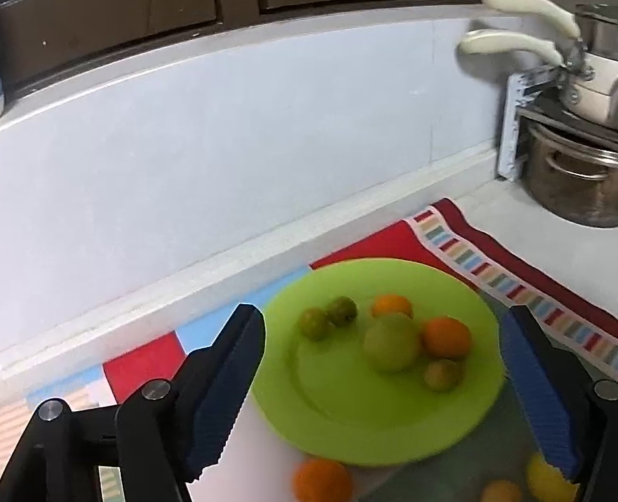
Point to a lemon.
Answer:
[544, 481]

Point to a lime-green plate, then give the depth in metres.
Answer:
(333, 419), 0.292 metres

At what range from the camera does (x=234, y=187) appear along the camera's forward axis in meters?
0.363

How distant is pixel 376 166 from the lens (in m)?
0.438

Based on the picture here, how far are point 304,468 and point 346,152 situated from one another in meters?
0.303

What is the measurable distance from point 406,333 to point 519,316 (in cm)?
21.0

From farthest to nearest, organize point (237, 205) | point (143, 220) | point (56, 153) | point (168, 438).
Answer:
point (237, 205), point (143, 220), point (56, 153), point (168, 438)

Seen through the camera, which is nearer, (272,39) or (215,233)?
(272,39)

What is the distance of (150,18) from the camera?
299 millimetres

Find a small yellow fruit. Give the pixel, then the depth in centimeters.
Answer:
(500,498), 20.3 centimeters

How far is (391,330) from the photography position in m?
0.303

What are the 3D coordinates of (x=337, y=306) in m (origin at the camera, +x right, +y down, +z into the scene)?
(0.025, 0.051, 0.361)

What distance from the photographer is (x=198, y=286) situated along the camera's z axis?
38.0cm

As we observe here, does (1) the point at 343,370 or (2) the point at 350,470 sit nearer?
(2) the point at 350,470

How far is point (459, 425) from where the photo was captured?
0.259 meters

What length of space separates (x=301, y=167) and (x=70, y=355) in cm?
30.3

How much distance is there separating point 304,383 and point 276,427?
53 mm

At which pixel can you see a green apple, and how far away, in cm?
(391,341), 30.0 cm

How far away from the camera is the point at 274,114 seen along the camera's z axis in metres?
0.344

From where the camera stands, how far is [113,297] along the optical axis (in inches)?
13.82

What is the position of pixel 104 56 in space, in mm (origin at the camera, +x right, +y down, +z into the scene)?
(-193, -165, 296)
